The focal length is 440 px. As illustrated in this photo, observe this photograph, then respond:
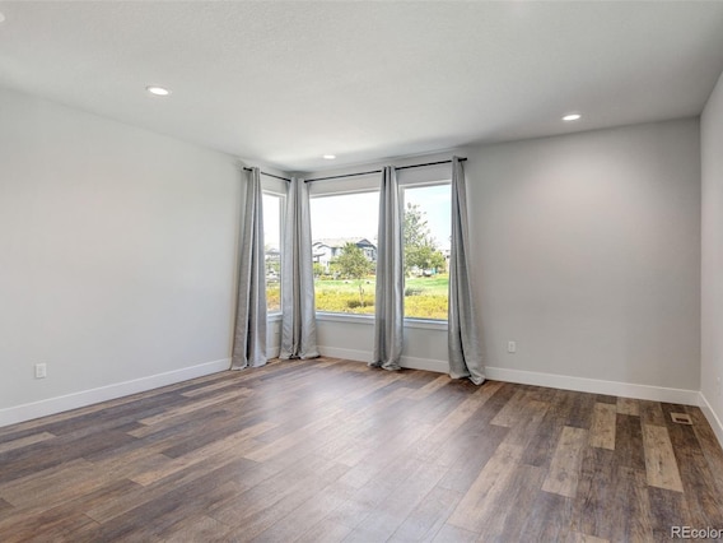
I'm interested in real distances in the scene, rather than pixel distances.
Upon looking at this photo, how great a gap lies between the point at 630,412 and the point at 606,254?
4.84 feet

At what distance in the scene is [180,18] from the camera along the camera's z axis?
93.6 inches

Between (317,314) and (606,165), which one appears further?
(317,314)

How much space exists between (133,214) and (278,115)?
173 centimetres

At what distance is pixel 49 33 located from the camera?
8.28 ft

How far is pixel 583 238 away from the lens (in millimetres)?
4468

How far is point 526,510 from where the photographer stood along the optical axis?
90.3 inches

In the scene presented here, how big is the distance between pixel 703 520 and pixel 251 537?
222 cm

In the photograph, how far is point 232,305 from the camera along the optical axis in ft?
17.5

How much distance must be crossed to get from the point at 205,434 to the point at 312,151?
10.7 ft

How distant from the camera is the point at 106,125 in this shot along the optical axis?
394 cm

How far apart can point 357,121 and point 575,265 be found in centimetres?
262

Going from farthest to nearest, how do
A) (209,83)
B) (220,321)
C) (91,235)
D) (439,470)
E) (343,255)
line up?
(343,255)
(220,321)
(91,235)
(209,83)
(439,470)

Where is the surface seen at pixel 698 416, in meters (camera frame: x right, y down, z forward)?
(2.79, 1.20, 3.74)

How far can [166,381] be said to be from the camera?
4.51 m

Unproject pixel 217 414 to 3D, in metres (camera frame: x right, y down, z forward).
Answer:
(-1.22, 1.21, 3.66)

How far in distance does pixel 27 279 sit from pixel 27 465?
1.49 m

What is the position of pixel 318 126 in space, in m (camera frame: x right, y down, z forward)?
(-0.41, -1.40, 4.22)

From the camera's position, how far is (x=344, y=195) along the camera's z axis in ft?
19.9

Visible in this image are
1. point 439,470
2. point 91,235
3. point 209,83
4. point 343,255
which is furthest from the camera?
point 343,255

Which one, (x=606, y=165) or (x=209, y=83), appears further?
(x=606, y=165)

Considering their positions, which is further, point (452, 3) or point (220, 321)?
point (220, 321)

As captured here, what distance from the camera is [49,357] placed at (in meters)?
3.56
